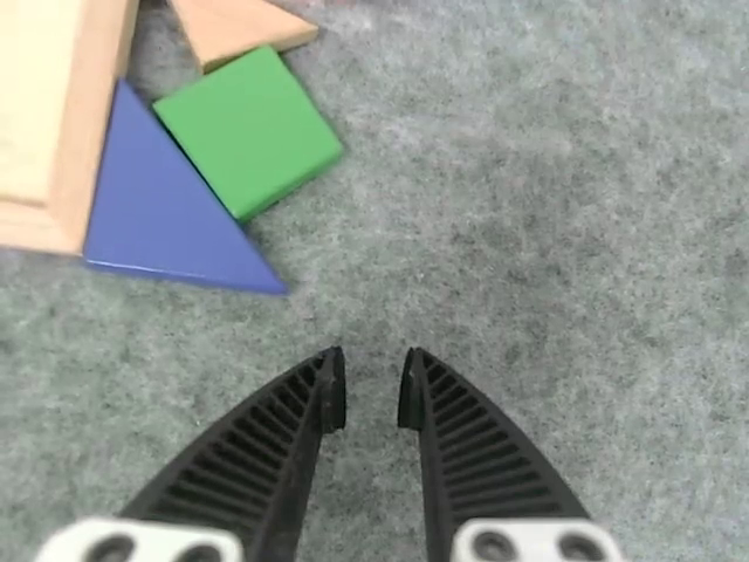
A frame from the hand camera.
Question: Is the green square at (248, 125) more than 3 inches wide, edge to edge?
Answer: no

Question: Work out how far the tan triangle at (222, 28) is from the camera's viewpoint.
Answer: roughly 5.6 inches

